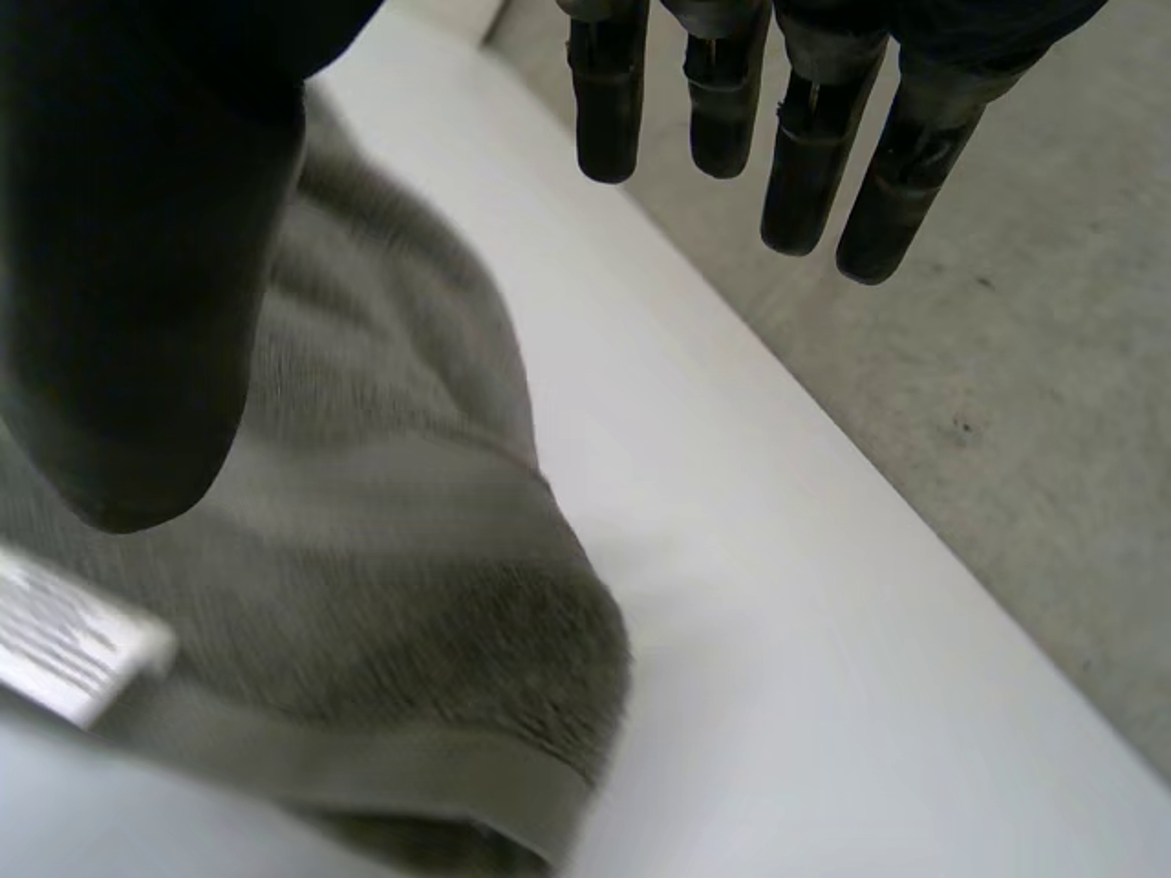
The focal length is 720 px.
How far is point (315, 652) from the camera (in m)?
0.192
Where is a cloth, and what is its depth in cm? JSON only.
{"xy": [405, 666], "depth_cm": 18.5}
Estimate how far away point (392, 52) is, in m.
0.721
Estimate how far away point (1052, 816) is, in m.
0.406
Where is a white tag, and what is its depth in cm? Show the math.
Position in the image: (75, 644)
Edge pixels: (37, 703), (92, 590)
Size in the image = √((92 − 37)² + (703 − 590)²) = 126 px
True size ≈ 2.6 cm
Depth = focal length × true size ÷ size in the image = 720 × 2.6 ÷ 126 = 14.9 cm
